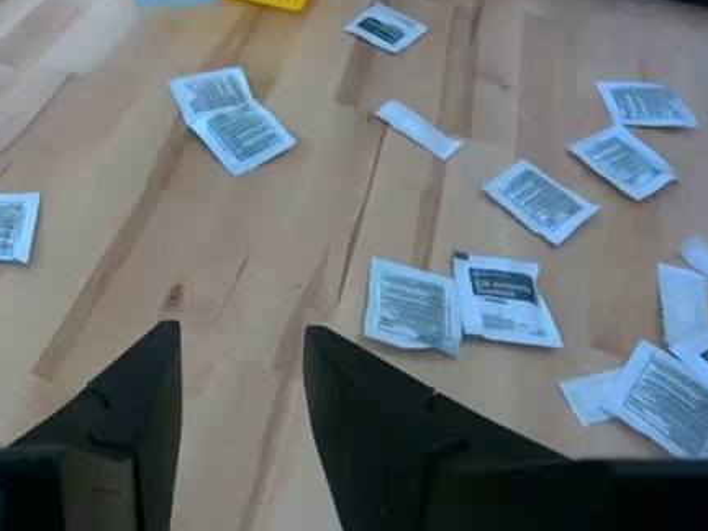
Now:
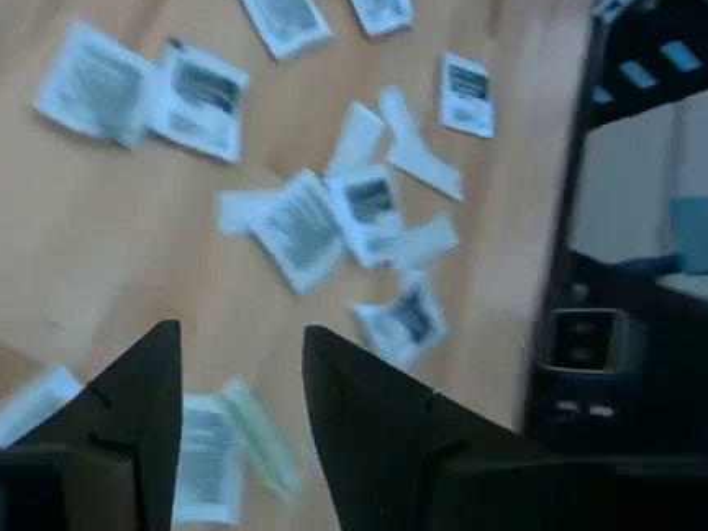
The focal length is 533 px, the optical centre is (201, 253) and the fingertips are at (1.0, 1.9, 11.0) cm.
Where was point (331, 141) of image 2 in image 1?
[656, 308]
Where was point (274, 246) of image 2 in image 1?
[646, 428]
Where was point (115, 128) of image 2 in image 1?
[436, 339]
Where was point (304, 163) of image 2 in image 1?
[636, 335]
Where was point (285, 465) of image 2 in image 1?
out of view
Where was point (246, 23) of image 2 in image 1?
[514, 223]
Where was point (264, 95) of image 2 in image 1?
[559, 279]
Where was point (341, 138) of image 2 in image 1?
[664, 302]
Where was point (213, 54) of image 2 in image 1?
[497, 256]
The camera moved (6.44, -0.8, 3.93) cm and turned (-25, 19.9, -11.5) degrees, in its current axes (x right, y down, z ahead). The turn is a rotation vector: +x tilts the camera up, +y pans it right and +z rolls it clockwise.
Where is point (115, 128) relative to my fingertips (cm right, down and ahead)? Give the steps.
Same point in image 1: (436, 339)
Lens distortion: small
Corrected for the turn = (436, 339) rotated by (25, -19.9, 11.5) degrees = (240, 128)
Shift in x = 240 - 115 = 125 px
Pixels from centre = 240 - 201 = 39 px
Depth = (focal length * move right - pixels from centre * move ahead) / shift = (533 * 6.44 - 39 * 3.93) / 125 = (3432.52 - 153.27) / 125 = 3279.25 / 125 = 26.2 cm
Right of the camera = (x - centre x) * depth / focal length = (115 - 201) * 26.2 / 533 = -4.2 cm
Down from the camera = (y - centre y) * depth / focal length = (128 - 253) * 26.2 / 533 = -6.1 cm
From the fingertips = (right, down, depth) - fingertips = (-4.2, -6.1, 26.2) - (1.0, 1.9, 11.0) = (-5.2, -8.0, 15.2) cm
Between the fingers? no
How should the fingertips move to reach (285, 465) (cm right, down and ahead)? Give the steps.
Same point in image 1: out of view, so can't triangulate
Estimated depth ~ 26.7 cm
Right of the camera = (x - centre x) * depth / focal length = (285 - 201) * 26.7 / 533 = 4.2 cm
Down from the camera = (y - centre y) * depth / focal length = (465 - 253) * 26.7 / 533 = 10.6 cm
From the fingertips = (right, down, depth) - fingertips = (4.2, 10.6, 26.7) - (1.0, 1.9, 11.0) = (3.2, 8.7, 15.7) cm
Between the fingers? no
